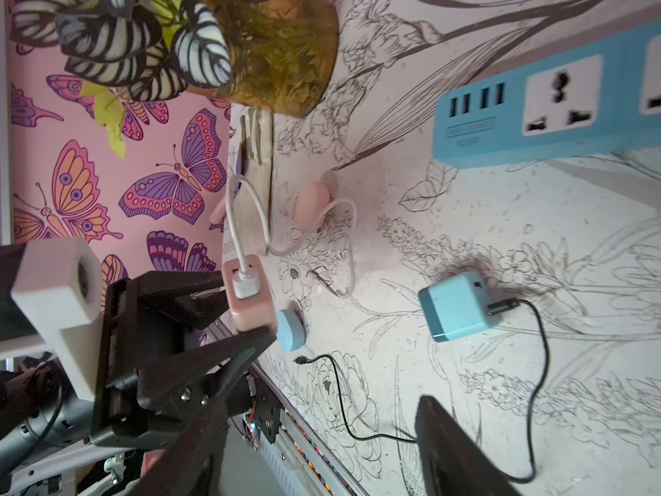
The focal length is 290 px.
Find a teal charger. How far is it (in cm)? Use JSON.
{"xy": [455, 301], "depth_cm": 21.8}
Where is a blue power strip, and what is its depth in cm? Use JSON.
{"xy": [646, 88], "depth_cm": 13.9}
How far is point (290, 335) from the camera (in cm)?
40.8
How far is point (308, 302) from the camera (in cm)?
41.7
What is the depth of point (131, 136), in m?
0.641
